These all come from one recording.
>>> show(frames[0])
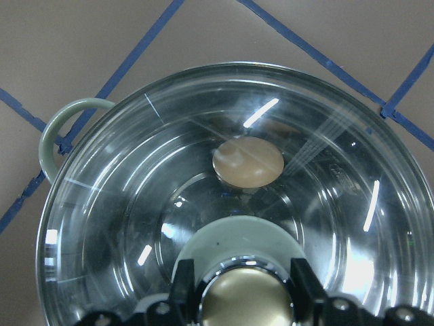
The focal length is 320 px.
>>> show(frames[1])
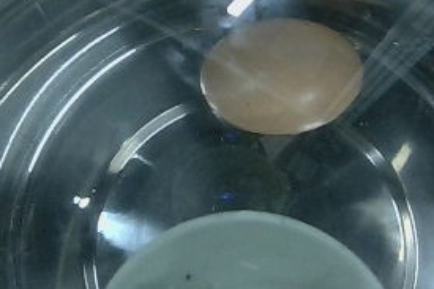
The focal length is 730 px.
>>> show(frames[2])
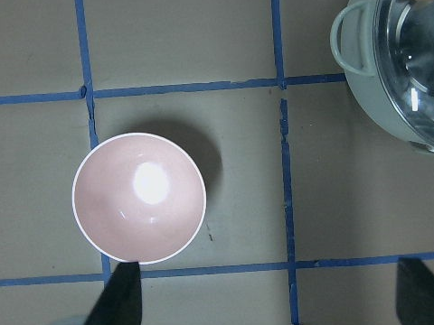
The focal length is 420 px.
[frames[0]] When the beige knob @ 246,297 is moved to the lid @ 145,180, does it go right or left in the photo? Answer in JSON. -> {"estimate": "left"}
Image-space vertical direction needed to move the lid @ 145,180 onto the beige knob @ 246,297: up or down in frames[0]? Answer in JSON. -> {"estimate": "down"}
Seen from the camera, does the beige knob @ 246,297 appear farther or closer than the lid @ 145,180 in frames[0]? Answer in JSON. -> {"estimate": "closer"}
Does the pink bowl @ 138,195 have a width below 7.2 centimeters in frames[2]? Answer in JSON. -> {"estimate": false}
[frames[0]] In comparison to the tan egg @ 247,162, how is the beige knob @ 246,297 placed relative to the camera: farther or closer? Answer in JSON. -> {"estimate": "closer"}
